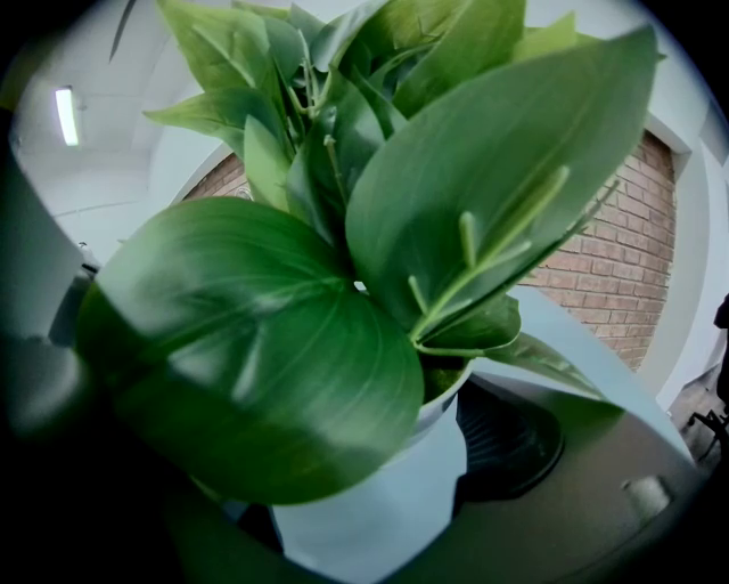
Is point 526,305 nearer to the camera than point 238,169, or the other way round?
point 526,305
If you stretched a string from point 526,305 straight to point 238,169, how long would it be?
49.2 inches
